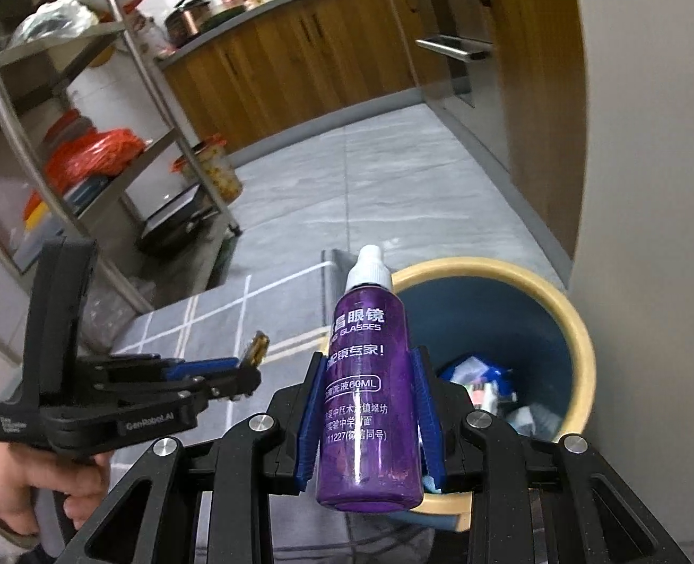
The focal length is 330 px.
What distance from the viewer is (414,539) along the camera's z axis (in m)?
0.251

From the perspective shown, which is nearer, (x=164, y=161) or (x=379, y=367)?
(x=379, y=367)

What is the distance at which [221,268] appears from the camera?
1.036m

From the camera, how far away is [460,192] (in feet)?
2.826

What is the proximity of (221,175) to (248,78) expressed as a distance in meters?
0.562

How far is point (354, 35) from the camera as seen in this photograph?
1234 millimetres

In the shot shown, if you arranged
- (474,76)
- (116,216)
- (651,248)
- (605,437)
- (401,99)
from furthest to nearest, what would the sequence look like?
(401,99) → (116,216) → (474,76) → (605,437) → (651,248)

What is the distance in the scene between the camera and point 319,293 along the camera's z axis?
1.413ft

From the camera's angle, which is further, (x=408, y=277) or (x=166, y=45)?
(x=166, y=45)

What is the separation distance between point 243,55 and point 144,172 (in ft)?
2.482

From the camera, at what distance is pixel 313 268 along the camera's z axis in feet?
1.547

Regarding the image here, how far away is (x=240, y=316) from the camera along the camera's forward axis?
46.5 cm

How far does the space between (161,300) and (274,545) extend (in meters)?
0.781

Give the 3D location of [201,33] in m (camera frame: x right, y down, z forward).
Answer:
(-0.781, -1.266, 1.189)

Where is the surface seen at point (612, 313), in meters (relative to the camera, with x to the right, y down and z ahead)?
(0.225, 0.028, 0.209)

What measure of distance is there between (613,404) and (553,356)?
85mm

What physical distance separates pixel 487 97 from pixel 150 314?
2.823 feet

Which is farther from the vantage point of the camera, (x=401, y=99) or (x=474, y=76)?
(x=401, y=99)

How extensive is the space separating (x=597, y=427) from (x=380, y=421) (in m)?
0.337

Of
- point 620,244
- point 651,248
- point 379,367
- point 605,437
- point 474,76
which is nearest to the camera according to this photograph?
point 379,367

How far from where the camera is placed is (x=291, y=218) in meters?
1.083

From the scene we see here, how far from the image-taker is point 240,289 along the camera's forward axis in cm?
50.7

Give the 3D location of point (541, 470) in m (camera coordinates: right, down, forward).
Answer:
(0.046, 0.046, 0.059)
